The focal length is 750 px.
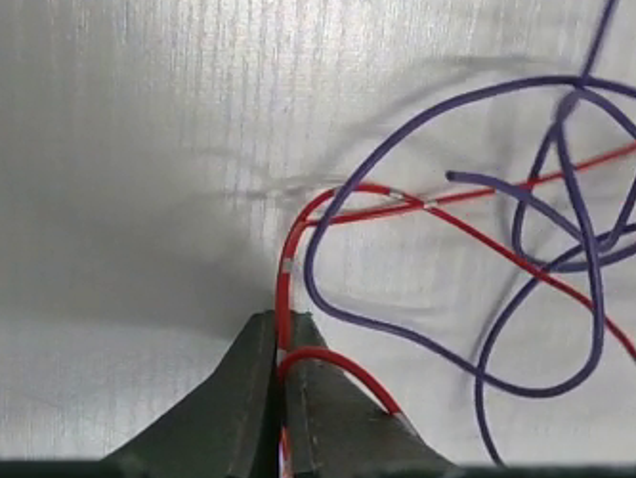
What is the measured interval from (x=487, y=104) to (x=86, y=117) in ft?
0.247

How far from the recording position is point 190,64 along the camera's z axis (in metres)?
0.125

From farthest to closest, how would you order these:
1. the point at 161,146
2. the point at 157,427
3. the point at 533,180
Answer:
the point at 533,180
the point at 161,146
the point at 157,427

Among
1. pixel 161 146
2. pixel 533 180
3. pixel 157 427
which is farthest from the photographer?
pixel 533 180

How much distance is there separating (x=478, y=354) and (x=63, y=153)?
0.100 meters

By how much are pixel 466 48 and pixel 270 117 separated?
39 mm

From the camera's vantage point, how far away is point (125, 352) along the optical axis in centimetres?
14.1

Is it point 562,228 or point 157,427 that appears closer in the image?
point 157,427

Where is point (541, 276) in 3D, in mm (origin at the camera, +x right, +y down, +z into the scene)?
(49, 8, 166)

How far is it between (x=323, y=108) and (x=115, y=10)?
40mm

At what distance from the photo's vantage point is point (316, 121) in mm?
136

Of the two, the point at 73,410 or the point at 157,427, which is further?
the point at 73,410

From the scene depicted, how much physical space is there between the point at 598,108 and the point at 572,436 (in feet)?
0.278

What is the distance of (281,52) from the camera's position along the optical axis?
0.129m

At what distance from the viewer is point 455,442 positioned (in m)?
0.178

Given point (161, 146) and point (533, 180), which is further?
point (533, 180)

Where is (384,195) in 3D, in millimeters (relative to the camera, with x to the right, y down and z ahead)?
(13, -8, 146)

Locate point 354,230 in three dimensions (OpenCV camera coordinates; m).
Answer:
(0.007, -0.002, 0.147)

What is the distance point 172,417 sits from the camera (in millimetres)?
91

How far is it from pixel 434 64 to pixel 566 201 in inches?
1.78

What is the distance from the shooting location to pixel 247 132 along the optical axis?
0.133 m

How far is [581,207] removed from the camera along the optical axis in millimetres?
157

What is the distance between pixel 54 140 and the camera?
0.401 feet
